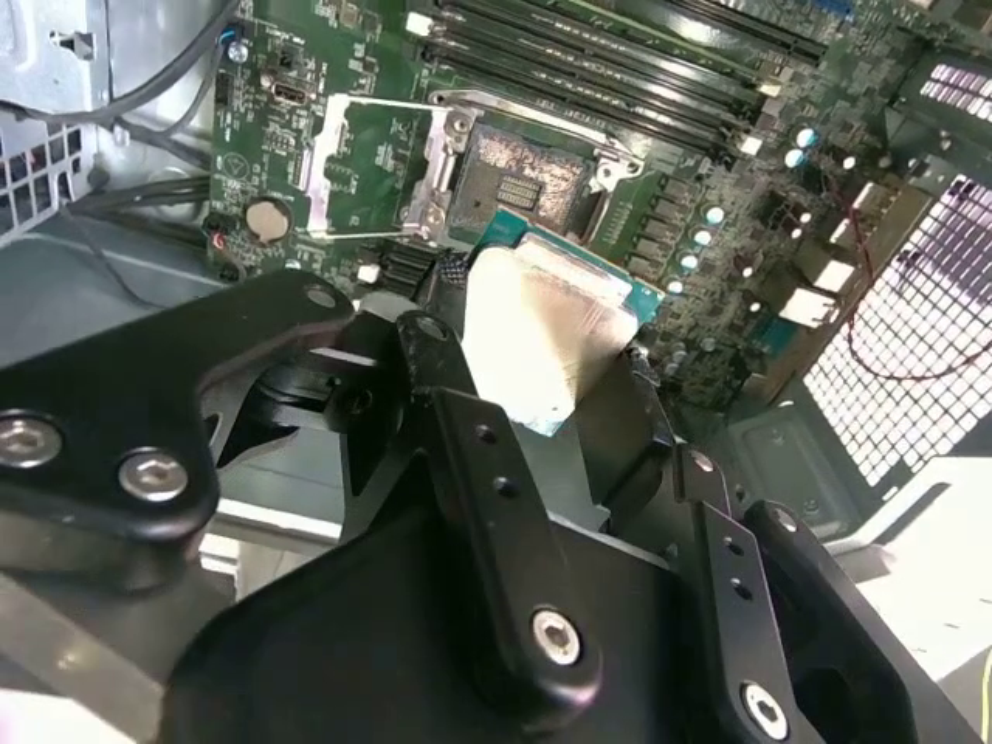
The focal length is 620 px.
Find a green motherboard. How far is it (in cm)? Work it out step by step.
Position in the image: (690, 138)
Endpoints: (211, 204), (885, 204)
Apparent span = 885 − 211 = 674 px
Actual span ≈ 32.0 cm
Depth = focal length × actual span / apparent span = 620 × 32.0 / 674 = 29.4 cm
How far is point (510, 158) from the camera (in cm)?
28.3
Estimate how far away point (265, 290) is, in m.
0.097
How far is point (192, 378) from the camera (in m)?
0.074
